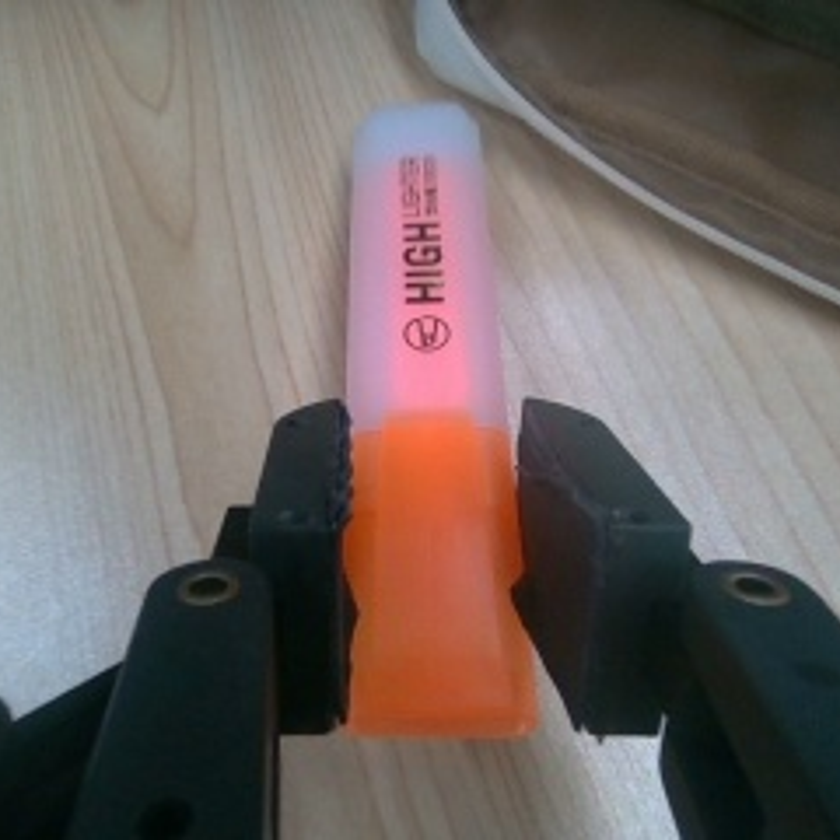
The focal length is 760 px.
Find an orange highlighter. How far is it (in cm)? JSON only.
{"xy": [442, 649], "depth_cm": 7.2}
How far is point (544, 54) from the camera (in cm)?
15.8
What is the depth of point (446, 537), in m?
0.08
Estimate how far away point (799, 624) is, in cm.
6.1
